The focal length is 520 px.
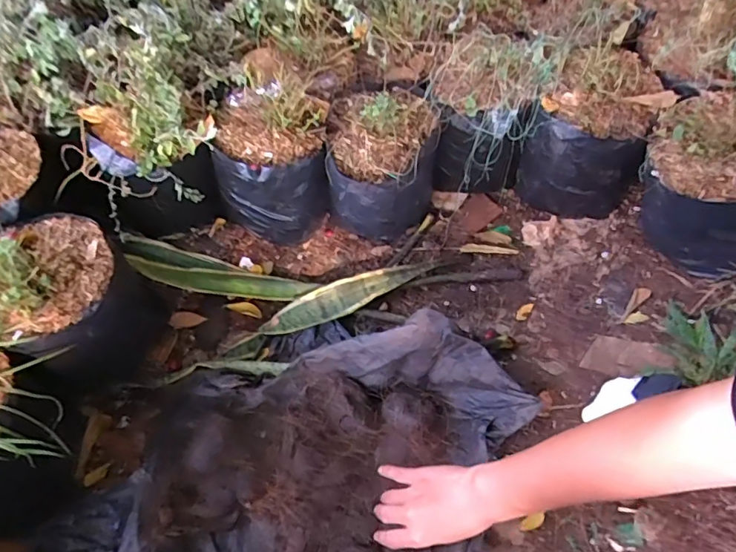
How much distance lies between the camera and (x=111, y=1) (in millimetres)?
613

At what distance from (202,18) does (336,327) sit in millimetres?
430

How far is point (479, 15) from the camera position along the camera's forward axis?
2.361 ft

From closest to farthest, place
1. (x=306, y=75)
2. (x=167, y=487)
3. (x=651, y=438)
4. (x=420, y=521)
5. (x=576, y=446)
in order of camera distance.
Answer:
(x=651, y=438) → (x=576, y=446) → (x=420, y=521) → (x=167, y=487) → (x=306, y=75)

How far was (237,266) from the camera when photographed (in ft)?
2.304

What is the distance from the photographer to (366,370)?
599 millimetres

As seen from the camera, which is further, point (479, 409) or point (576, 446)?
point (479, 409)

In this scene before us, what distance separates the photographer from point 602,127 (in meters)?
0.585

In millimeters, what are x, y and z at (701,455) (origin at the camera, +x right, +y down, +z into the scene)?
(204, 110, 317)

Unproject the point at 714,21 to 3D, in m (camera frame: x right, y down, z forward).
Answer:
(0.369, -0.272, 0.553)

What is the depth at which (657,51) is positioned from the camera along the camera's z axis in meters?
0.586

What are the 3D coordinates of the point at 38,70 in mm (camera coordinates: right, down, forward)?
(-364, -227, 573)

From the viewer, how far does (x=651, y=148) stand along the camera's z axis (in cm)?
57.2

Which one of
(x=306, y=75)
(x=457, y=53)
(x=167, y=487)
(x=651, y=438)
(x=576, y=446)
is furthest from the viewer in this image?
(x=306, y=75)

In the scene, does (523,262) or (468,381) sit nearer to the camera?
(468,381)

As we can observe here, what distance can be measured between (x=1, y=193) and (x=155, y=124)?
0.188 meters

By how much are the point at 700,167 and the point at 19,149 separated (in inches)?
29.52

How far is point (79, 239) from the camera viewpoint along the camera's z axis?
21.30 inches

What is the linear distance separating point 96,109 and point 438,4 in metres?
0.435

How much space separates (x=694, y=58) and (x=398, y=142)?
0.339 metres

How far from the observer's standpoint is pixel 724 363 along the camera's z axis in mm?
569

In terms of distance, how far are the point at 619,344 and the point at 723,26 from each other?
367 mm
